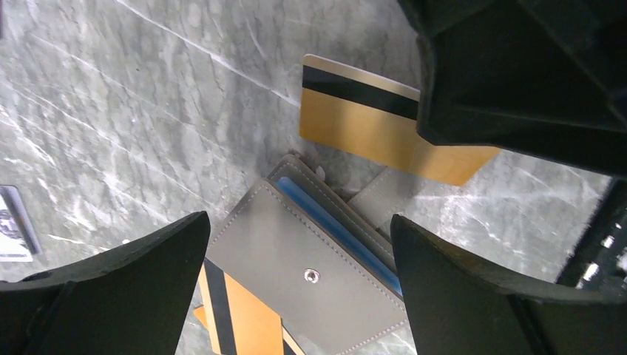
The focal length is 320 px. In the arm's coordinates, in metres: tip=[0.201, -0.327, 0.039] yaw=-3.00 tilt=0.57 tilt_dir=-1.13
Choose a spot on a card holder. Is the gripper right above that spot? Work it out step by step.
Card holder: pixel (270, 245)
Spot straight below the gripper: (303, 210)
Offset right in the picture ≈ -0.017 m
Offset up in the picture ≈ -0.023 m
Picture right, in the arm's axes = (cos(yaw), sin(yaw)) = (cos(-3.00), sin(-3.00)) = (-0.990, -0.141)
Picture up, in the arm's axes = (-sin(yaw), cos(yaw)) = (0.141, -0.990)
Move = offset right · picture right + offset up · picture up = -0.017 · (-0.990, -0.141) + (-0.023) · (0.141, -0.990) = (0.014, 0.025) m
New position = tip + move = (0.201, -0.327) + (0.014, 0.025) = (0.215, -0.302) m
Length of the move = √(0.014² + 0.025²) = 0.029 m
Lined up (within 0.02 m)? 0.029 ≥ 0.02, so no
